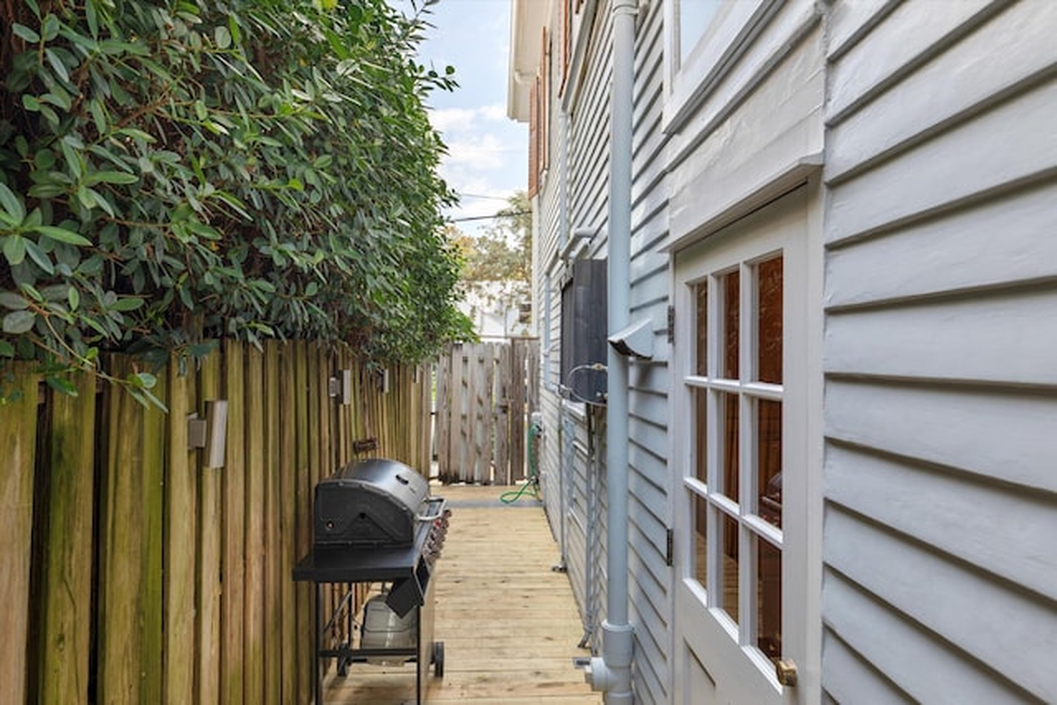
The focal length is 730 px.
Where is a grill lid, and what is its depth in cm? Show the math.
Pixel: (370, 506)
Endpoints: (314, 519), (428, 489)
Apparent size = √((428 - 314)² + (519 - 489)²) = 118 px
Physical size ≈ 49.4 cm
Depth = focal length · physical size / apparent size = 730 · 49.4 / 118 = 305.6 cm
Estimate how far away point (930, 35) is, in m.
1.80
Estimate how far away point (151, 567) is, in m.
2.30
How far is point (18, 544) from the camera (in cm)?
199.1
